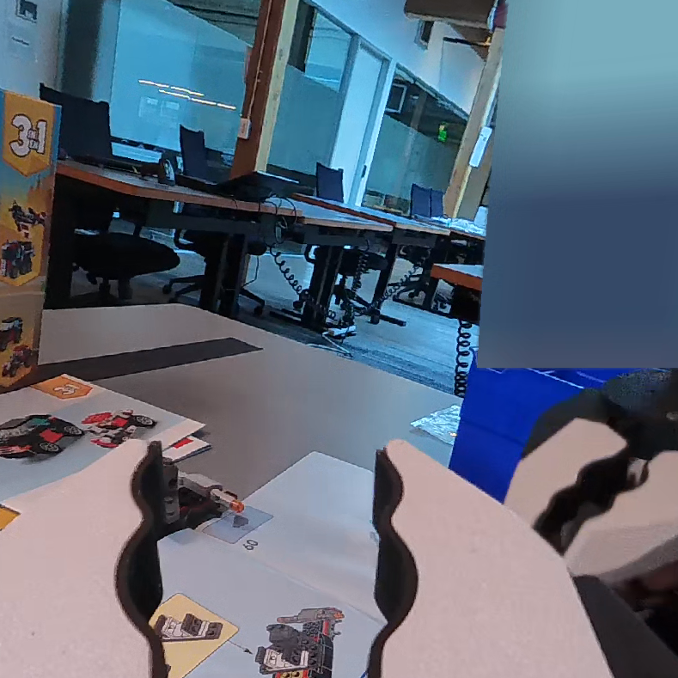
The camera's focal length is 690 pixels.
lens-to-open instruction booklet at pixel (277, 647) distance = 27 centimeters
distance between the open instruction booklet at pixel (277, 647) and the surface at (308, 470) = 21 centimeters
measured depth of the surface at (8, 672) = 7 centimeters
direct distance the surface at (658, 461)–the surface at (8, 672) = 25 centimeters
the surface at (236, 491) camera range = 42 centimeters
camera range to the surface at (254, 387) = 66 centimeters
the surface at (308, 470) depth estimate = 48 centimeters
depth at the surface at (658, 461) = 26 centimeters
